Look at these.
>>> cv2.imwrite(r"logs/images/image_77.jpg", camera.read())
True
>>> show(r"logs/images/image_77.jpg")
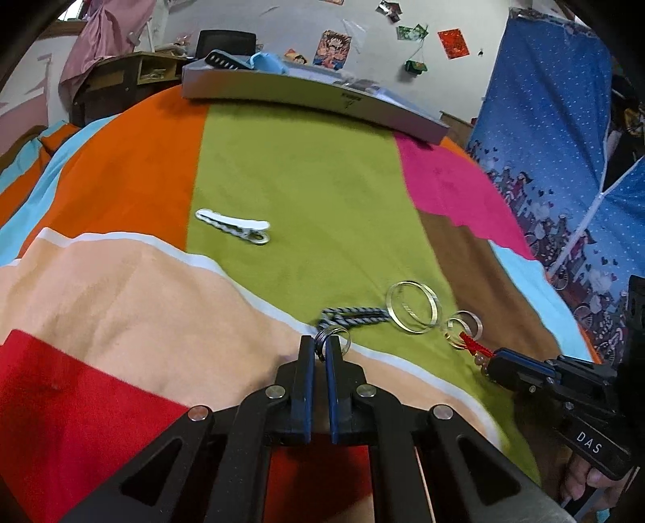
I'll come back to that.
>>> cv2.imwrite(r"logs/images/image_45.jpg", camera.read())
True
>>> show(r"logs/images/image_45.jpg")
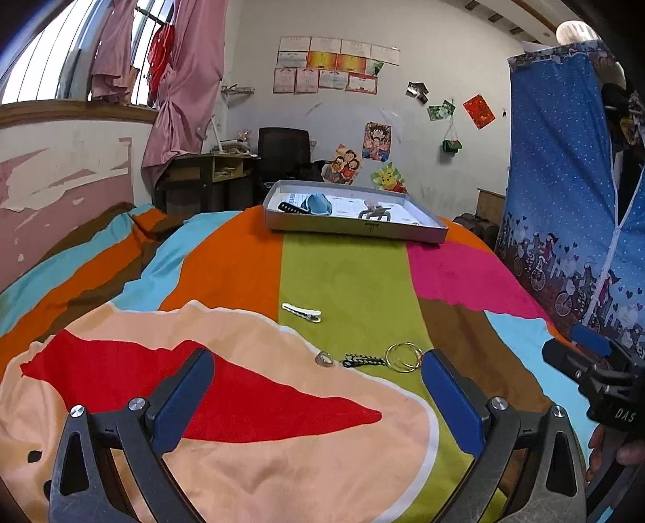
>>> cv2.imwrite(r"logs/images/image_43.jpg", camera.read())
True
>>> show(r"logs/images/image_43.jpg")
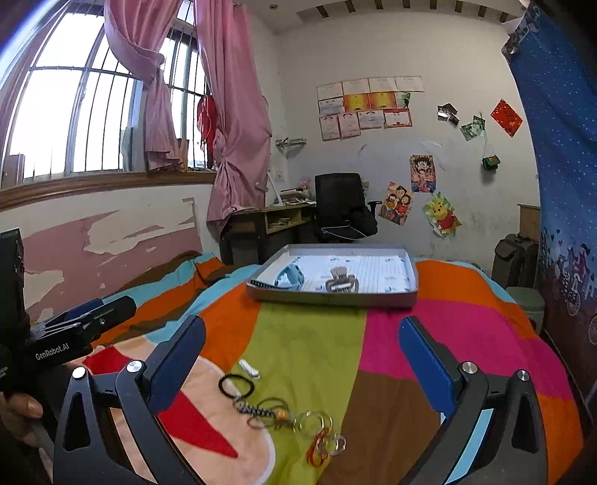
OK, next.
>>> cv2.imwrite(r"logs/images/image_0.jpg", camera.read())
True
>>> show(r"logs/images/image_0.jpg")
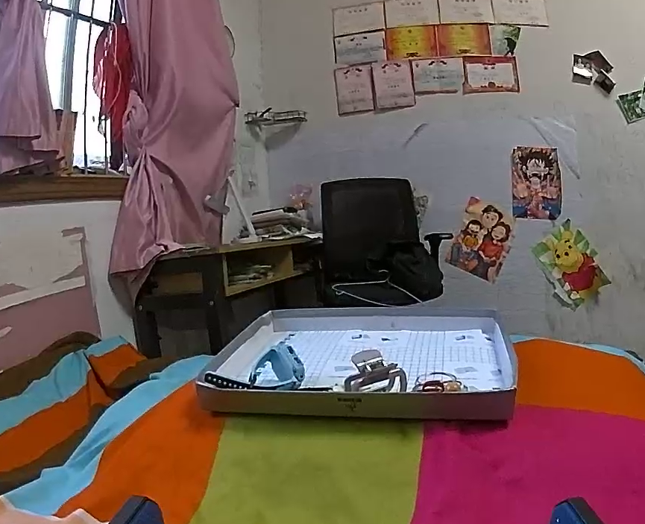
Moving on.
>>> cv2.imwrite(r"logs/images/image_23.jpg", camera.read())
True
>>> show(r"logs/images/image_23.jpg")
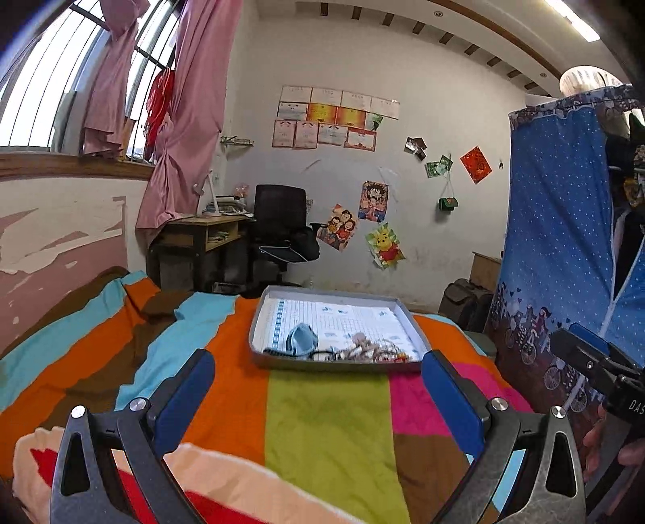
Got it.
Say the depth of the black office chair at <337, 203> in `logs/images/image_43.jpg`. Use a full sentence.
The z-distance from the camera to the black office chair at <337, 203> in `logs/images/image_43.jpg` is 2114 mm.

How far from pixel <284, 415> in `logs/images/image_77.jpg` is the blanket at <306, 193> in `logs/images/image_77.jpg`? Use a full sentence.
The blanket at <306, 193> in `logs/images/image_77.jpg` and pixel <284, 415> in `logs/images/image_77.jpg` are 181 mm apart.

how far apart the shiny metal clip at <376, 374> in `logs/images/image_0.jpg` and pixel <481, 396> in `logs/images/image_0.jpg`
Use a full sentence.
A straight line from the shiny metal clip at <376, 374> in `logs/images/image_0.jpg` to pixel <481, 396> in `logs/images/image_0.jpg` would be 109 mm long.

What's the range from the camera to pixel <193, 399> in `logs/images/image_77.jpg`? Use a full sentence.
From where the picture was taken, pixel <193, 399> in `logs/images/image_77.jpg` is about 82 mm away.

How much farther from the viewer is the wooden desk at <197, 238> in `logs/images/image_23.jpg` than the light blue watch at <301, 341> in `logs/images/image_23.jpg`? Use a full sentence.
Relative to the light blue watch at <301, 341> in `logs/images/image_23.jpg`, the wooden desk at <197, 238> in `logs/images/image_23.jpg` is further back by 688 mm.

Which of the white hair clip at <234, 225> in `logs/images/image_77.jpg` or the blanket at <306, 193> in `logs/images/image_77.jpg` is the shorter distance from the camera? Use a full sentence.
Comparing the white hair clip at <234, 225> in `logs/images/image_77.jpg` and the blanket at <306, 193> in `logs/images/image_77.jpg`, the smaller distance from the camera belongs to the white hair clip.

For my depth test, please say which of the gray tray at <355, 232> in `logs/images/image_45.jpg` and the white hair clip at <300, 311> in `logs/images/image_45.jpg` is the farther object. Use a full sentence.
Checking the gray tray at <355, 232> in `logs/images/image_45.jpg` against the white hair clip at <300, 311> in `logs/images/image_45.jpg`, the farther from the camera turns out to be the gray tray.

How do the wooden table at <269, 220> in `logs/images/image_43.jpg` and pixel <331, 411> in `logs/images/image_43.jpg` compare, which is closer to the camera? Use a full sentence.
Of the wooden table at <269, 220> in `logs/images/image_43.jpg` and pixel <331, 411> in `logs/images/image_43.jpg`, the one in front from the camera's view is pixel <331, 411> in `logs/images/image_43.jpg`.

